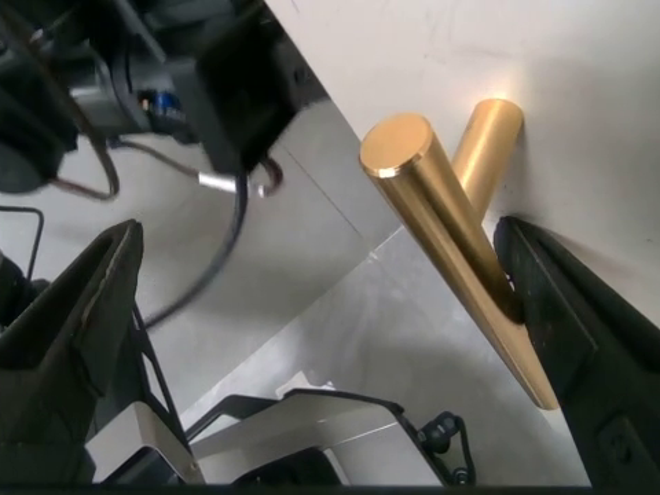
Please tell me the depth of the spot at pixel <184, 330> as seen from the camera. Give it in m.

approximately 0.857 m

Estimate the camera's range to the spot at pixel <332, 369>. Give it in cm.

approximately 89.5 cm

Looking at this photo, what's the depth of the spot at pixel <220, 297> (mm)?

approximately 835 mm

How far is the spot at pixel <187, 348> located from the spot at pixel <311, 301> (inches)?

approximately 10.7 in

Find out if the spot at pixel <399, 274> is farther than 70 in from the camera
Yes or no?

no

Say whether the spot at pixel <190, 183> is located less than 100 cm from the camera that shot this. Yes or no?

yes

